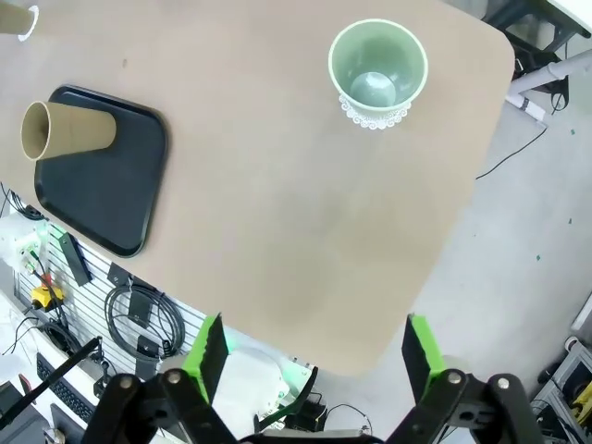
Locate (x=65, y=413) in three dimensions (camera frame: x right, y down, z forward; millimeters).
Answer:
(-899, 704, 917)

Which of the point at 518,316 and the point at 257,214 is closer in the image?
the point at 257,214

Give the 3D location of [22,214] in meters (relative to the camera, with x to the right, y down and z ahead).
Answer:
(-0.809, -0.054, 0.737)

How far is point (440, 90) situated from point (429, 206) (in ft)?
0.530

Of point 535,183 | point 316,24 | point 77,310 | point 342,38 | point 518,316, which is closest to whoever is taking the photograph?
point 342,38

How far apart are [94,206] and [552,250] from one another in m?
1.716

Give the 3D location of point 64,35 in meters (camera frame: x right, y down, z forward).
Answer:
(-0.484, -0.410, 0.476)

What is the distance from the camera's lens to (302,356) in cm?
52.3

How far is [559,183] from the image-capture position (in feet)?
3.763

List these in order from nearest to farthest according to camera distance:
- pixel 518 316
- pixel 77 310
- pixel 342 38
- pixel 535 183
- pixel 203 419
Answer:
1. pixel 203 419
2. pixel 342 38
3. pixel 77 310
4. pixel 535 183
5. pixel 518 316

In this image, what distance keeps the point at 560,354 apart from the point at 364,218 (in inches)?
68.71

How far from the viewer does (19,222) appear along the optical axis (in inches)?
28.44

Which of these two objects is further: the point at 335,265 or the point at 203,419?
the point at 335,265

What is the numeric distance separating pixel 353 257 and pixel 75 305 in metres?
0.845

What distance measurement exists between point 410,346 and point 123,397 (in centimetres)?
10.9

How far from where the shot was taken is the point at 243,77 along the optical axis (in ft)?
1.431

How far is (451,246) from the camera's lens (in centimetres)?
132.2

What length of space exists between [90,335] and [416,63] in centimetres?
104.4

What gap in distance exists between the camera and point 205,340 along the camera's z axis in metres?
0.121

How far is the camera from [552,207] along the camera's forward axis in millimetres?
1178

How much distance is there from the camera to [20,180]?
22.93 inches

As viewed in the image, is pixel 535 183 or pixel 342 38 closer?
pixel 342 38

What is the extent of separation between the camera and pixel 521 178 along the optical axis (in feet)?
3.894
